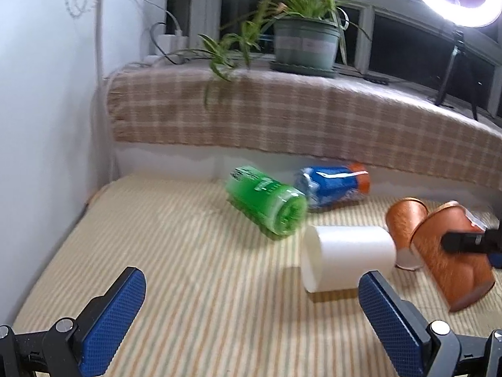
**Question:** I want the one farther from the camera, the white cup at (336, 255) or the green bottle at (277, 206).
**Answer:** green bottle

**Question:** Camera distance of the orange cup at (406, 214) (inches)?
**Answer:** 12.5

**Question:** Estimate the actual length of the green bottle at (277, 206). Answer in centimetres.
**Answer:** 12.8

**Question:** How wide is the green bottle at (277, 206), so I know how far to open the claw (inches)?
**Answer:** 2.5

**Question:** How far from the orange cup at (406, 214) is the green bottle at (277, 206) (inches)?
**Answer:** 7.4

